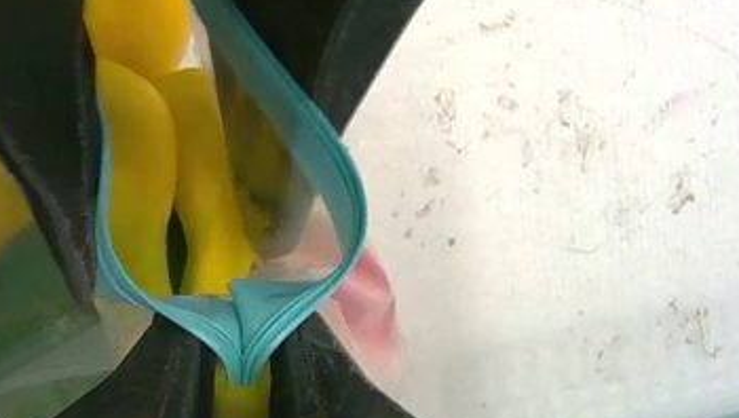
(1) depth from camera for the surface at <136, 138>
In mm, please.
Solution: Depth: 191 mm.
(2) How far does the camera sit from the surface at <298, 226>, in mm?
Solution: It's about 174 mm away.
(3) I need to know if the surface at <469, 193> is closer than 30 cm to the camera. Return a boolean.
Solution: false
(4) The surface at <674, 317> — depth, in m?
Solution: 0.491 m or so.
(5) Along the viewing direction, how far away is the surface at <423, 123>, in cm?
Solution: 46.0 cm.
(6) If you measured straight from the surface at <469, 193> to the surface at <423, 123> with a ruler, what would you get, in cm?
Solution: The distance is about 4.2 cm.
